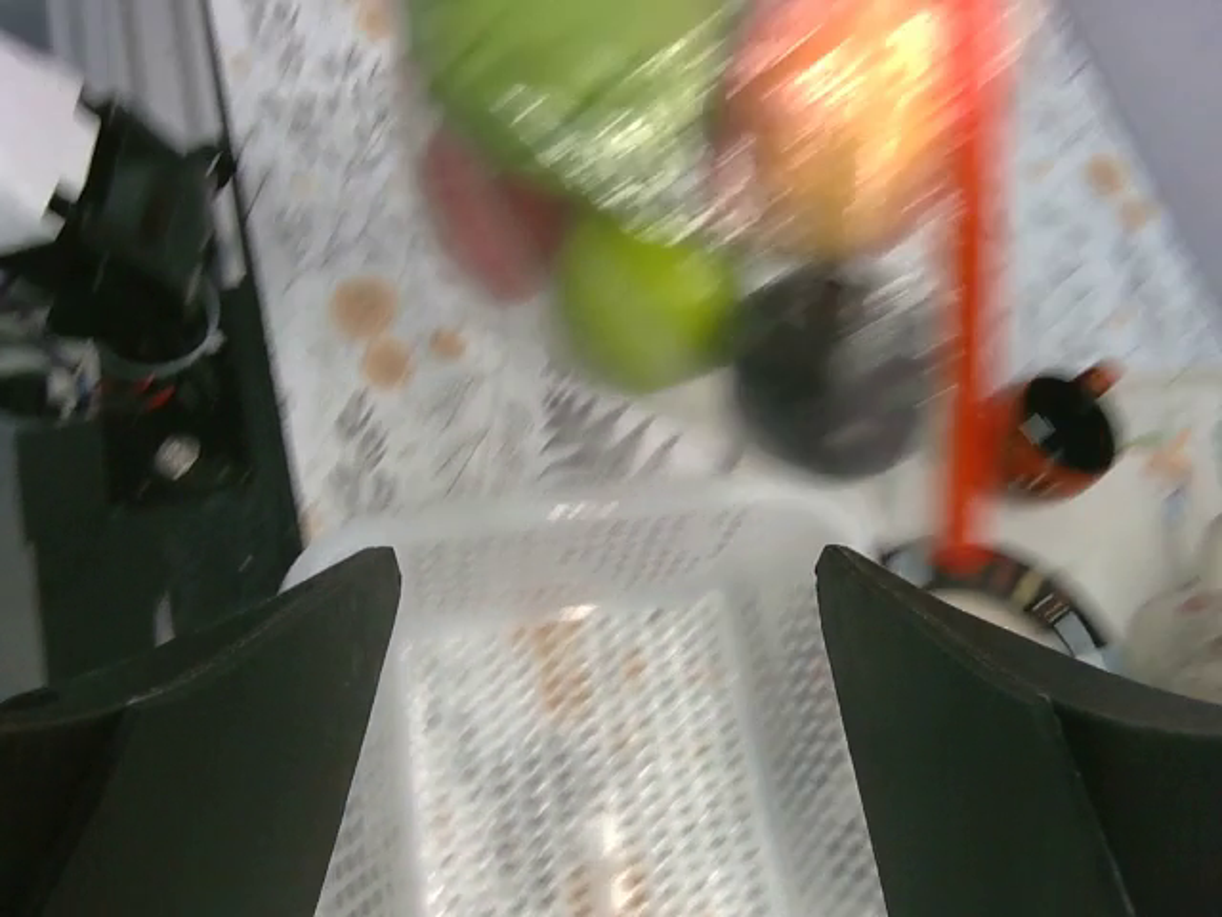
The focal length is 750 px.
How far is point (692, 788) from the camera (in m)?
0.412
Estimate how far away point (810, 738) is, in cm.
38.7
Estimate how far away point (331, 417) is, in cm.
43.1
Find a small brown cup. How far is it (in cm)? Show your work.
Pixel: (1054, 421)
Edges: (1054, 374), (1064, 496)
Apparent size = √((1064 - 1054)² + (496 - 374)²) = 122 px
Physical size ≈ 8.0 cm
Depth = focal length · physical size / apparent size = 750 · 8.0 / 122 = 49.2 cm
